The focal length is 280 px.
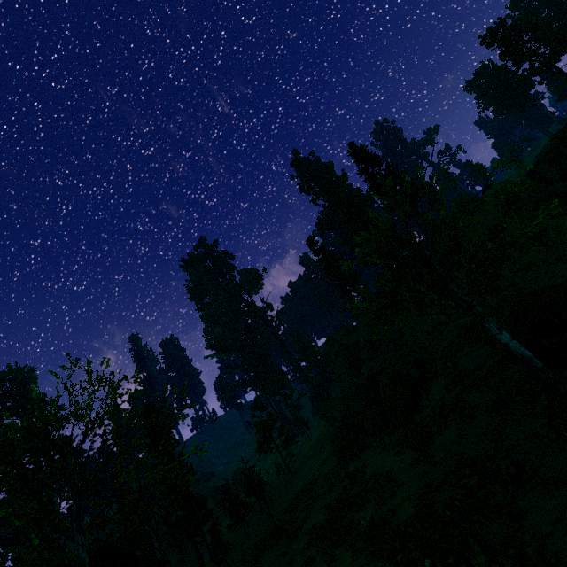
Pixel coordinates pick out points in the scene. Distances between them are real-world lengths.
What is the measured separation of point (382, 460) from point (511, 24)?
61.3m

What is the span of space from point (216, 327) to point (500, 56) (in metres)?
78.0

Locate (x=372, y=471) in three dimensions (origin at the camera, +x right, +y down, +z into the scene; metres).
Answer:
(6.22, 13.15, 19.80)

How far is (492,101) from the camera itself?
70.4 meters

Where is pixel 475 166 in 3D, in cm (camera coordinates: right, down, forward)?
(5319, -3256, 7862)

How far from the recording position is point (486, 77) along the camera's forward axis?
6938 centimetres

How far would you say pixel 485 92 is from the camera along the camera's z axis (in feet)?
229

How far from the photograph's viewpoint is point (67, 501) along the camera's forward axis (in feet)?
40.6

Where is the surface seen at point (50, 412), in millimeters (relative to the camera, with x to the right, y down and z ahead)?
(-13960, 7708, 16953)

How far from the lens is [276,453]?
2734 inches

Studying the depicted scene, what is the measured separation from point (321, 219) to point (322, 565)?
60.9 metres

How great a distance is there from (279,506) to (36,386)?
106 feet

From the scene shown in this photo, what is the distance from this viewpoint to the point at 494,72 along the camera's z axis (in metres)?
67.5

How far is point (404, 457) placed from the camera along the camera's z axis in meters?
17.4

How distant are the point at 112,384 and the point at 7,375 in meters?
79.7

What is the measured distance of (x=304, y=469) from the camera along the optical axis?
38062mm

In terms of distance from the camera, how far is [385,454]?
804 inches

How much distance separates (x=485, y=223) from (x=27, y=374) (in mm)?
100802
